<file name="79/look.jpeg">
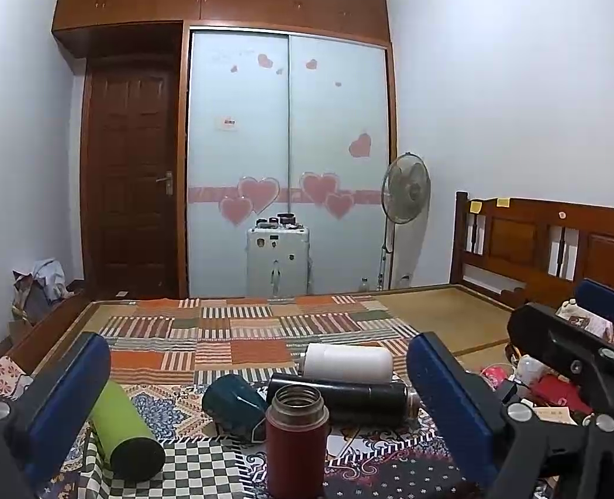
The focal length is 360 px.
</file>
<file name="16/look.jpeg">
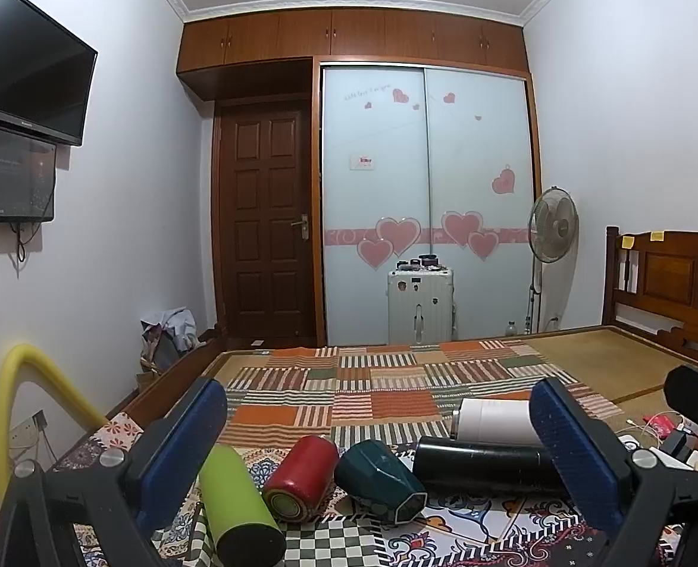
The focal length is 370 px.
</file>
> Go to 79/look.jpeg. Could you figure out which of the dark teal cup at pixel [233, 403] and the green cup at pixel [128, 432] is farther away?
The dark teal cup.
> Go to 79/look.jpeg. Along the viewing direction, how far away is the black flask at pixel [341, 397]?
0.45 m.
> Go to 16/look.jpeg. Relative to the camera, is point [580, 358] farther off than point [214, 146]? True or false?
False.
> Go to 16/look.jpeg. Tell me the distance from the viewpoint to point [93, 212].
1.39 m.
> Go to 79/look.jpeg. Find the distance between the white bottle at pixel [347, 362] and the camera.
0.51 m.
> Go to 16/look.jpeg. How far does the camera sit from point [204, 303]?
2.96 m.
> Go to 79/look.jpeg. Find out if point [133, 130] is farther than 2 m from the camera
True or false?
True.
